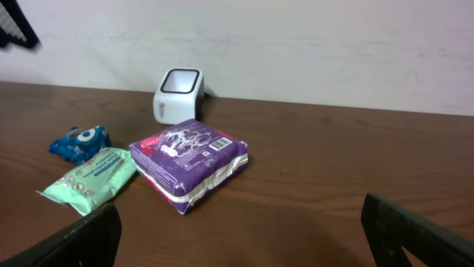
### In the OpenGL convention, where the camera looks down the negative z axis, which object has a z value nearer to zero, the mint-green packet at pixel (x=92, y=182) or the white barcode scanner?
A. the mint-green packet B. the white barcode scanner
A

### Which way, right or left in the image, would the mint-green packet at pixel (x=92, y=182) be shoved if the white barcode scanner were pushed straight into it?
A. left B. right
A

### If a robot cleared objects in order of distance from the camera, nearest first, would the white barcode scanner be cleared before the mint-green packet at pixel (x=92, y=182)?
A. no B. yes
A

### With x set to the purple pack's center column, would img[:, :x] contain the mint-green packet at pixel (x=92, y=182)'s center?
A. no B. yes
B

